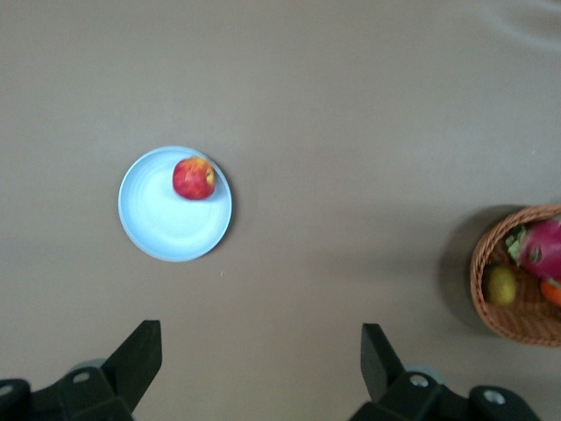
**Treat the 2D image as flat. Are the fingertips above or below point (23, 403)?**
above

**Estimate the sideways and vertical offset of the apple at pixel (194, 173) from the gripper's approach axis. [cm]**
13.1 cm to the left; 9.4 cm up

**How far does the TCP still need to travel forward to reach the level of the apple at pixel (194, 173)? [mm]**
383 mm

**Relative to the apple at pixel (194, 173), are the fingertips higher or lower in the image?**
lower

